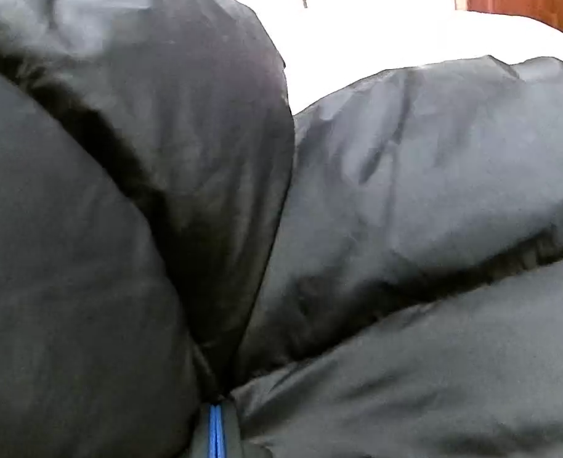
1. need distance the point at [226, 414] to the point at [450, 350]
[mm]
66
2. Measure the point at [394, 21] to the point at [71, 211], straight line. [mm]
848
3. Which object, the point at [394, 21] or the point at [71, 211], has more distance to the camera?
point at [394, 21]
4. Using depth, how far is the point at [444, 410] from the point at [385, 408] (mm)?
15
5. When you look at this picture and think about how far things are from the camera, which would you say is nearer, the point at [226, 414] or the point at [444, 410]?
point at [444, 410]
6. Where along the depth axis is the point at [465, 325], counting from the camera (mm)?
81
